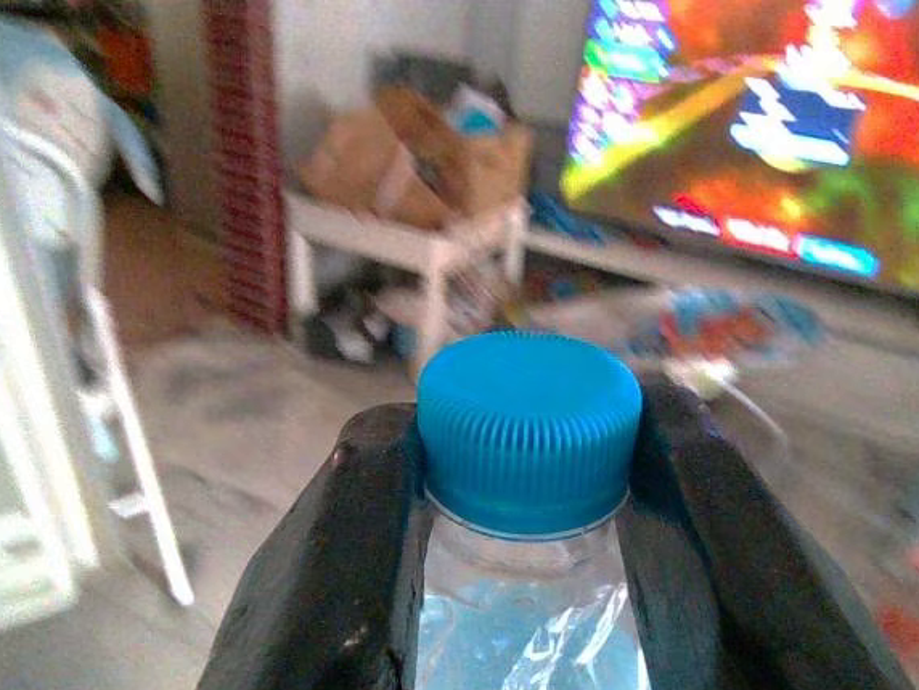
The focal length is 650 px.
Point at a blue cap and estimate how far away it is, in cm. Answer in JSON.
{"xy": [527, 414], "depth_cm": 7.9}
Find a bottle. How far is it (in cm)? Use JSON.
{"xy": [530, 676], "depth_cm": 10.4}
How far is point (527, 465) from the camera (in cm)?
7.7
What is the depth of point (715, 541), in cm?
6.3
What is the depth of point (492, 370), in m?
0.089
